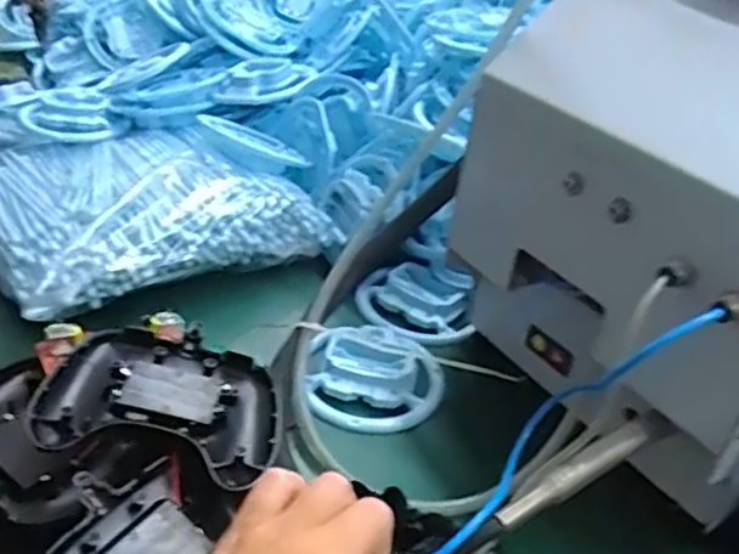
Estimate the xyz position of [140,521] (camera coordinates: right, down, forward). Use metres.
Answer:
(-0.113, 0.121, 0.359)

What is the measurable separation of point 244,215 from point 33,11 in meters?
0.468

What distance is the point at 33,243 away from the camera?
53.7cm

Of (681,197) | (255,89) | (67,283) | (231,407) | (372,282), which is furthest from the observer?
(255,89)

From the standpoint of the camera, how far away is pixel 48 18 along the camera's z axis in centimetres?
83.8

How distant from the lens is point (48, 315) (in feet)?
1.615

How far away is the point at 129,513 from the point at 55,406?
67 millimetres

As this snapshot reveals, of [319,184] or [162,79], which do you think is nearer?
[319,184]

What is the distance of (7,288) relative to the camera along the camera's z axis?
52.0 centimetres

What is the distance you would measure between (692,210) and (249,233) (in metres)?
0.336

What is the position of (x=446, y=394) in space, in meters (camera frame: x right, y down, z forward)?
(0.053, 0.081, 0.501)

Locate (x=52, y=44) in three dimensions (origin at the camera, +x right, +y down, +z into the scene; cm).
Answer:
(-38.6, -28.4, 88.7)

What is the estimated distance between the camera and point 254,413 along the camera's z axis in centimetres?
41.4

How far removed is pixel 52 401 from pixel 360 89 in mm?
407

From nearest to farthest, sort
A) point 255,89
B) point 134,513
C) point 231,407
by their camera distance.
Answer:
point 134,513
point 231,407
point 255,89

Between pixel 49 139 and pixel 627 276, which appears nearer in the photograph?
pixel 627 276

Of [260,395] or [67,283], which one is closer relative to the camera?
[260,395]

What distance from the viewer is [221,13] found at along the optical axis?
2.646 feet

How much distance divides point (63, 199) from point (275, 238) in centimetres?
17.0

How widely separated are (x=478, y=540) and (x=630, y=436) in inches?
3.95

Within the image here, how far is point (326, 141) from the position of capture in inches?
25.50

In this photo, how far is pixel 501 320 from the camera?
1.777ft

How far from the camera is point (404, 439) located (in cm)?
46.8
